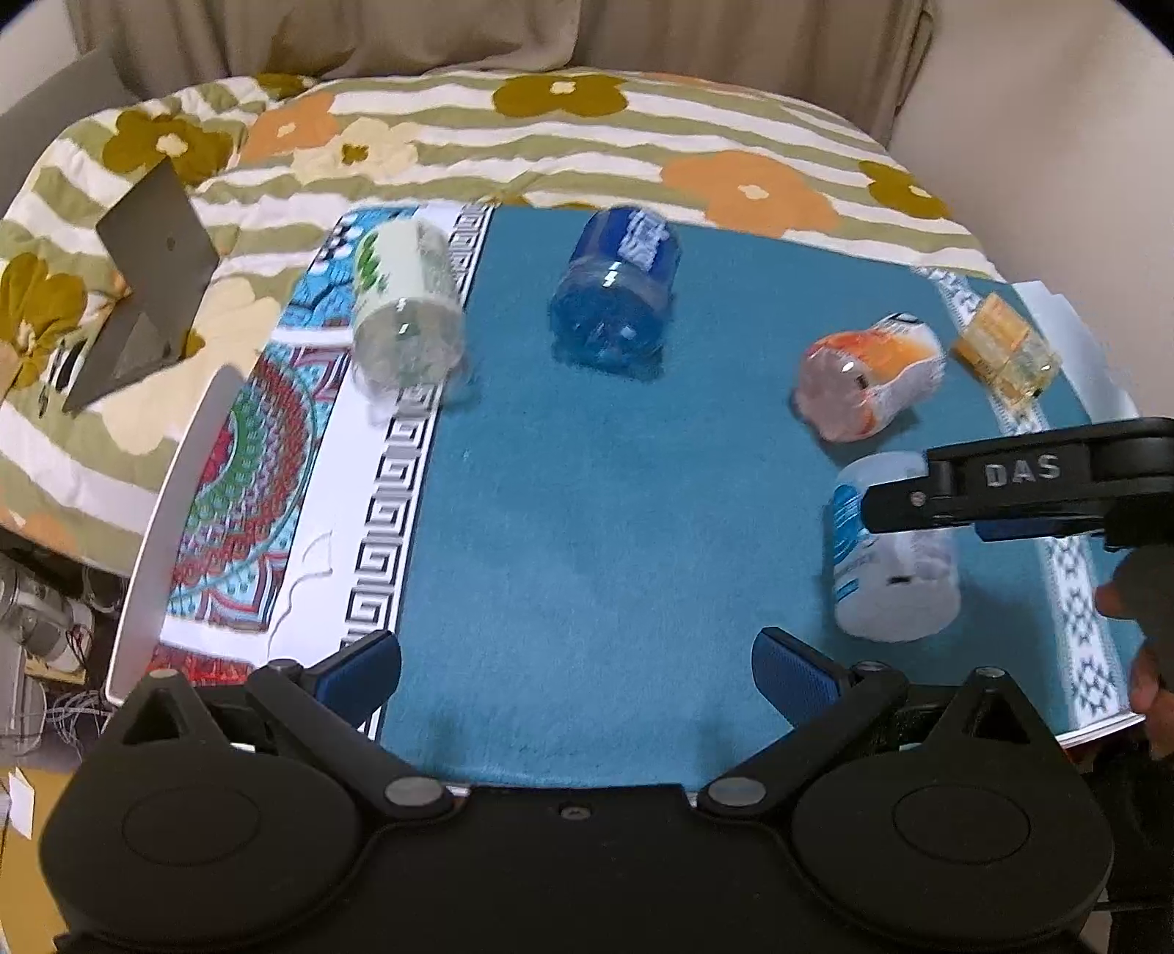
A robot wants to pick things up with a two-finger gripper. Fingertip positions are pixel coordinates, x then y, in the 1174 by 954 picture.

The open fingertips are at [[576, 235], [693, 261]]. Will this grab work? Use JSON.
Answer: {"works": true}

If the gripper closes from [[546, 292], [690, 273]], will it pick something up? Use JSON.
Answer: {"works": true}

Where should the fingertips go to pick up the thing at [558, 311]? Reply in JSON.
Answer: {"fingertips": [[555, 269], [689, 296]]}

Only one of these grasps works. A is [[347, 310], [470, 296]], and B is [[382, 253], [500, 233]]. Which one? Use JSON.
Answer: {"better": "A", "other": "slips"}

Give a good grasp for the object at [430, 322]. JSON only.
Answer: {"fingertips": [[342, 313], [475, 288]]}

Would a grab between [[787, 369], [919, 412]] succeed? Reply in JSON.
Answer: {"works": false, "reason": "slips"}

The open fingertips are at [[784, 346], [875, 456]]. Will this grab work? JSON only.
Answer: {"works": true}

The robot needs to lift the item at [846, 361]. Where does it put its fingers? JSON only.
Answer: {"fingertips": [[832, 328], [920, 445]]}

